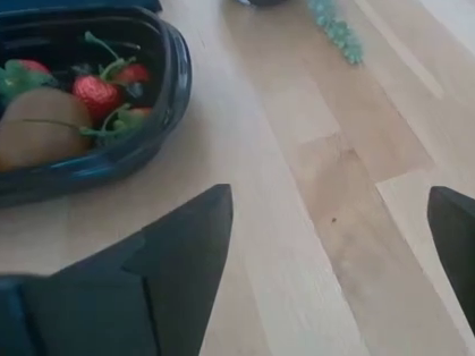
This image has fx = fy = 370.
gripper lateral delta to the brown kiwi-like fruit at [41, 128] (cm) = 15.7 left
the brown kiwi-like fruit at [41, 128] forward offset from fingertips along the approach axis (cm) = 10.6
